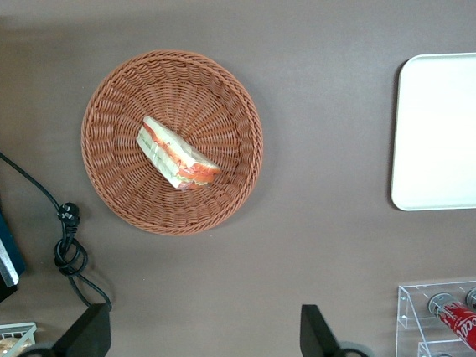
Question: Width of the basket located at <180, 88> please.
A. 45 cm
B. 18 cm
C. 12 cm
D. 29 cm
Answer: D

